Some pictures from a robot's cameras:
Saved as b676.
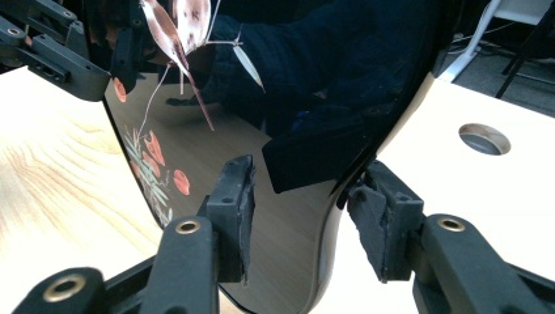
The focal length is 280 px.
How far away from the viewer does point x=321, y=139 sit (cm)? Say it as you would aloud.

eight centimetres

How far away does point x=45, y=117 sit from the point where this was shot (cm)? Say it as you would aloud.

thirty-three centimetres

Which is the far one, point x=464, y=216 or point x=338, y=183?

point x=464, y=216

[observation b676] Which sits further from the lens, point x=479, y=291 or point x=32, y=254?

point x=32, y=254

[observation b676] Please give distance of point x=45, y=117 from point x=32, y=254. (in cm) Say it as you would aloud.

nineteen centimetres

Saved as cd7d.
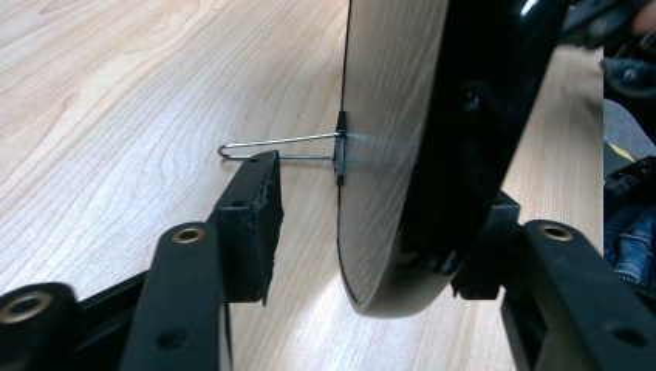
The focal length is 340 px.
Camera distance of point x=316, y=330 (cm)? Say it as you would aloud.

seventeen centimetres

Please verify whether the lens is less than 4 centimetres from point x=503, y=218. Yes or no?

no

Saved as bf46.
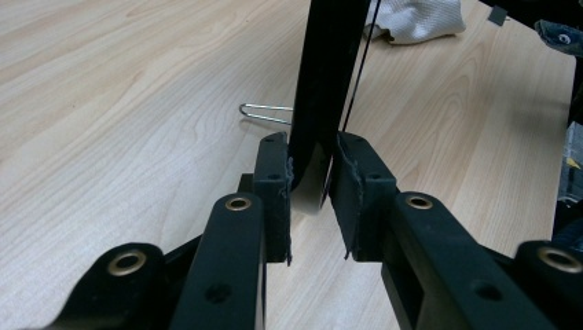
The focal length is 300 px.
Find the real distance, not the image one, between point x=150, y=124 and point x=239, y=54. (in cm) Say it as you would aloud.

eleven centimetres

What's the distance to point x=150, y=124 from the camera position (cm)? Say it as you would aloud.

twenty-two centimetres

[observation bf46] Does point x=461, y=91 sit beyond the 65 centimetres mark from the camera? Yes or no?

no

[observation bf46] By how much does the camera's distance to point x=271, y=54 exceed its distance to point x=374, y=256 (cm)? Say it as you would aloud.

twenty centimetres

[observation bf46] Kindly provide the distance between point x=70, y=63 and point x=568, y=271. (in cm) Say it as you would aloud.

thirty-one centimetres

